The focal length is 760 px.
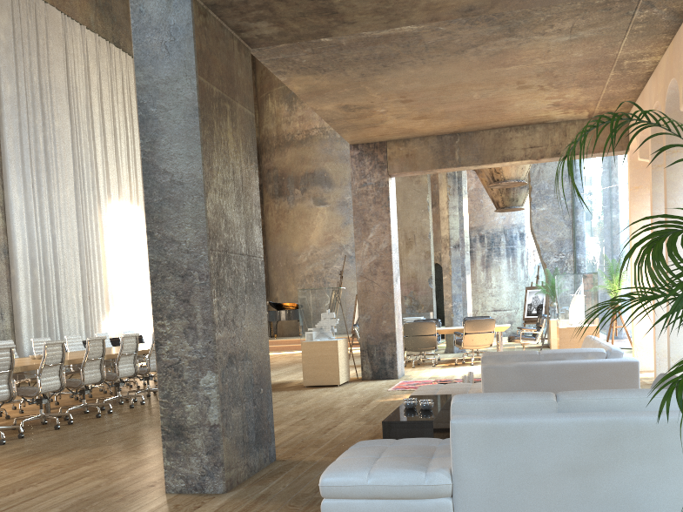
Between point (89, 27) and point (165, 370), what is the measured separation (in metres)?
17.9

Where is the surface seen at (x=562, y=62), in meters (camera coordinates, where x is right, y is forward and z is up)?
(2.51, 9.17, 2.17)

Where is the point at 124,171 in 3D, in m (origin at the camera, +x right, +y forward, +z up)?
(-5.98, 21.58, 2.30)

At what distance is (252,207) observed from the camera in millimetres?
6012

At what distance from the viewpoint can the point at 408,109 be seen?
35.5 ft

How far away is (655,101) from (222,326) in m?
6.83

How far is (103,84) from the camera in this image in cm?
2090

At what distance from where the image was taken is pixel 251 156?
6094mm

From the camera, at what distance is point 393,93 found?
394 inches

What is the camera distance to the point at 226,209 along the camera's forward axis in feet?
17.9

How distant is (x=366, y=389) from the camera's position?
437 inches

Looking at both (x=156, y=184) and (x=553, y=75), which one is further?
(x=553, y=75)

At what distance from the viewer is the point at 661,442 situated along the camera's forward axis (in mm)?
3504

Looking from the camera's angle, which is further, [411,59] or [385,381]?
[385,381]

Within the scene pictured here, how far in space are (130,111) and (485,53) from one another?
15.6 m

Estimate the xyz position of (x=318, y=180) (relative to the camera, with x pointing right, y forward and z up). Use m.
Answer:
(-0.81, 26.90, 2.53)

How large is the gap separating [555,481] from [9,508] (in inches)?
138

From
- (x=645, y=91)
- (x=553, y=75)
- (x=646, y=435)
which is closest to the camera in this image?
(x=646, y=435)

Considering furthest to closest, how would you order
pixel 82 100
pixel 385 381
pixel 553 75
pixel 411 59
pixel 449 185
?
pixel 82 100 → pixel 449 185 → pixel 385 381 → pixel 553 75 → pixel 411 59

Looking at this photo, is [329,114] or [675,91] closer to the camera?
[675,91]

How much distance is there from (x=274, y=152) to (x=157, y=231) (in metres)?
23.0

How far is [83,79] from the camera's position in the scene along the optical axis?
65.7 feet

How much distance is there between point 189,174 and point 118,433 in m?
4.02
